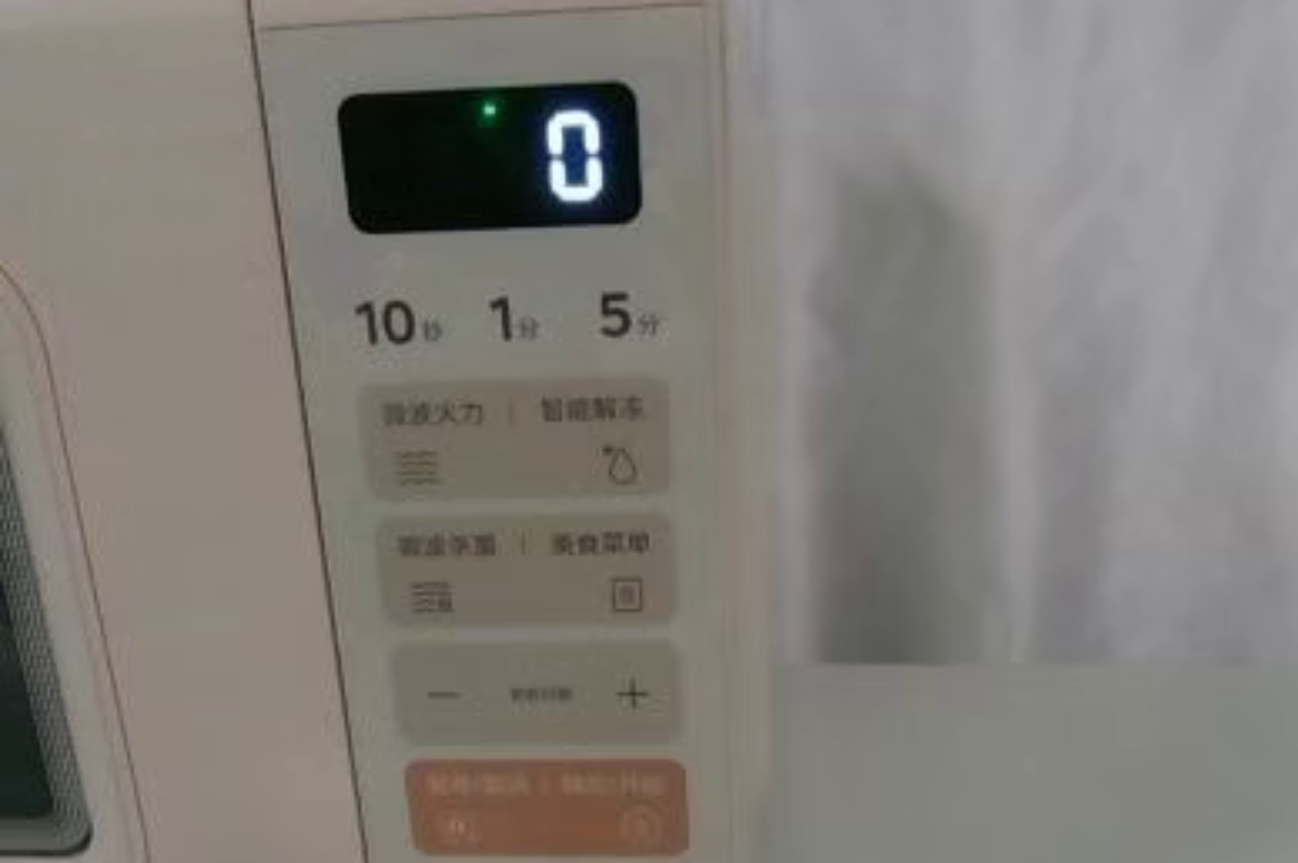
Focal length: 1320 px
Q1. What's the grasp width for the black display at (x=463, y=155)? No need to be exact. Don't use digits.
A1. twenty-four millimetres

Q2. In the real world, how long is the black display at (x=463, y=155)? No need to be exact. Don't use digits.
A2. fifty-one millimetres

